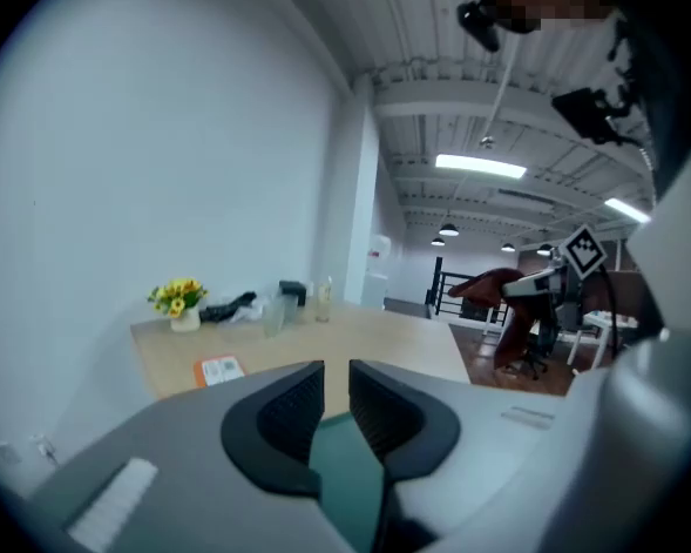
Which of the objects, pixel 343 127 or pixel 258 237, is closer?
pixel 258 237

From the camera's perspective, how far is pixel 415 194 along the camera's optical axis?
13.929 feet

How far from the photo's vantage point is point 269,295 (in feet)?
3.31

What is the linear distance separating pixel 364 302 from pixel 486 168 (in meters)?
2.34

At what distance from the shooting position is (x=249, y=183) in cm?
75.3

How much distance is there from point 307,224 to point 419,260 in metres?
4.28

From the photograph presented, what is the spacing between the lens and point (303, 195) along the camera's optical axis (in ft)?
3.80

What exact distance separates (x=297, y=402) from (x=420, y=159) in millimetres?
3894

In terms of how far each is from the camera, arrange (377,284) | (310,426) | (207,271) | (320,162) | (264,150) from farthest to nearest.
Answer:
(377,284) → (320,162) → (264,150) → (207,271) → (310,426)

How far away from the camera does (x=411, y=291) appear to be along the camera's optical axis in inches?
192.15

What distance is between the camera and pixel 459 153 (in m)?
2.34

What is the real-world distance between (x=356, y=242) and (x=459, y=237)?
14.163 ft

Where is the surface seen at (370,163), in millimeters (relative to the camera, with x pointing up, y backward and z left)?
(1129, -1593, -256)

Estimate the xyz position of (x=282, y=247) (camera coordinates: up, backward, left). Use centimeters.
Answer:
(18.6, -106.2, 39.8)

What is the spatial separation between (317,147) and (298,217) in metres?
0.61

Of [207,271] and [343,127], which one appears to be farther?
[343,127]

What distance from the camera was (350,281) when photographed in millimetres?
1580

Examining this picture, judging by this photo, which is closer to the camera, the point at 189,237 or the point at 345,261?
the point at 189,237

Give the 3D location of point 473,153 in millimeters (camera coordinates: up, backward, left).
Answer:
(2021, -2217, -2130)

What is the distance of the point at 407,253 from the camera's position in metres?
4.91

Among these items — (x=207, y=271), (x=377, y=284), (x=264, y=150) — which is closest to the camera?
(x=207, y=271)

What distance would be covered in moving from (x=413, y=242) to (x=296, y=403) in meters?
5.28

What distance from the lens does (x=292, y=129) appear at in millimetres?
912
